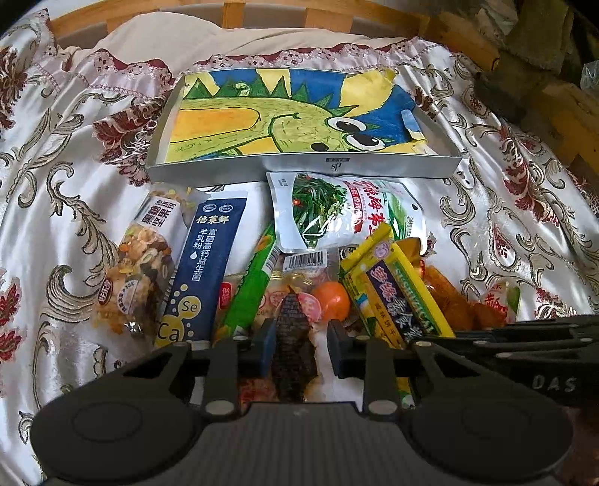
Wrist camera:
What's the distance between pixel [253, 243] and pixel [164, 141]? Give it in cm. roughly 18.6 centimetres
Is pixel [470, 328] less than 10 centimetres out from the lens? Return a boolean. false
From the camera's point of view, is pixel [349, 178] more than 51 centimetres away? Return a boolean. false
